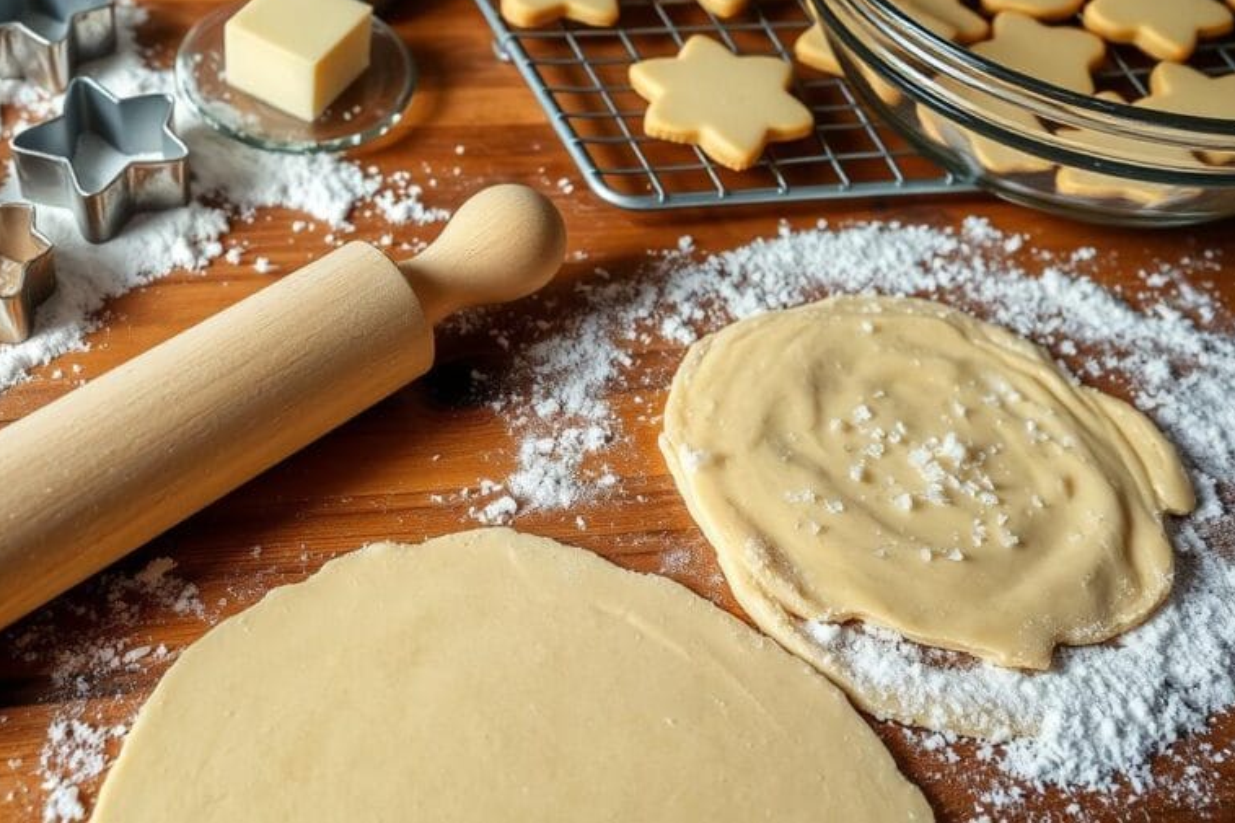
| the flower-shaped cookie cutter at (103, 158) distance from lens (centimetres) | 75 |
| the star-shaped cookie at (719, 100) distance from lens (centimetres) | 78 |
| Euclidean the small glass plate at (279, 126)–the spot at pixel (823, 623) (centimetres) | 29 |
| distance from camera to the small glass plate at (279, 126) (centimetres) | 76 |
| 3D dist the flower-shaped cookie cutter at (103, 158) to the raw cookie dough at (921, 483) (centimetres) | 34 |
